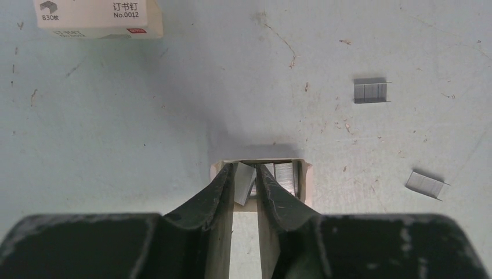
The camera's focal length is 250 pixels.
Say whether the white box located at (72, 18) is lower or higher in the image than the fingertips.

Higher

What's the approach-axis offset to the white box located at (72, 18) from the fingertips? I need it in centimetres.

4.5cm

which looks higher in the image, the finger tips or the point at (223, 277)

The finger tips

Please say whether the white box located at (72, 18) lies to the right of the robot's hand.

No

